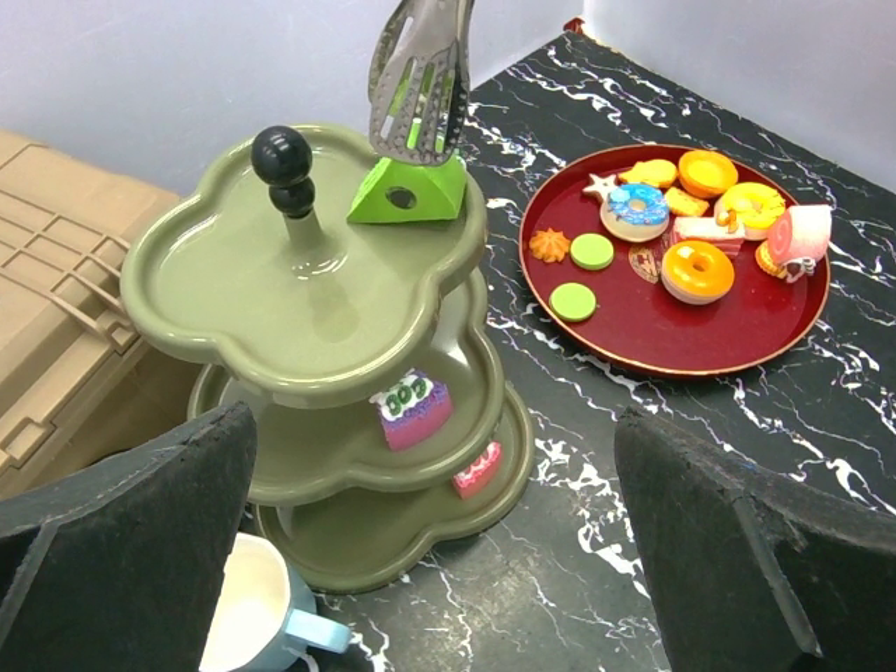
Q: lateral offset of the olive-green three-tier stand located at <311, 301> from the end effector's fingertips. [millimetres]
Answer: From here, 68 millimetres left.
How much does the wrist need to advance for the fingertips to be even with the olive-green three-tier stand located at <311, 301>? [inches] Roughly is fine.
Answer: About 6 inches.
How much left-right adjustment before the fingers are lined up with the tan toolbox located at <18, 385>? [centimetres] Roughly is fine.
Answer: Close to 26 centimetres left.
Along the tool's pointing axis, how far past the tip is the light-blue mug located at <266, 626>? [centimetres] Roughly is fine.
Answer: Roughly 2 centimetres ahead of the tips.
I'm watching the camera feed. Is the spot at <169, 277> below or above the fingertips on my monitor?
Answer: In the shot, the spot at <169, 277> is above the fingertips.
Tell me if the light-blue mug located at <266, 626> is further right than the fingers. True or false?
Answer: False
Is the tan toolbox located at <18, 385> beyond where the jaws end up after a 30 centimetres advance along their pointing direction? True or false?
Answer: False
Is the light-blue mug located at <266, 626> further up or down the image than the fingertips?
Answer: In the image, the light-blue mug located at <266, 626> appears further down.
